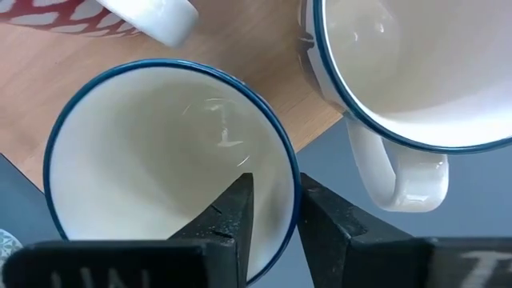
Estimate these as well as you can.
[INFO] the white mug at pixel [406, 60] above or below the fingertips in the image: Above
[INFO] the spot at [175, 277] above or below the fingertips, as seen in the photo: Below
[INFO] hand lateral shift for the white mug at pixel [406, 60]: Right 8.8 centimeters
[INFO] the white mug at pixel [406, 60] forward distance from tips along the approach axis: 8.2 centimeters
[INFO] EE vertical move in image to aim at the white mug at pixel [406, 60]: Up
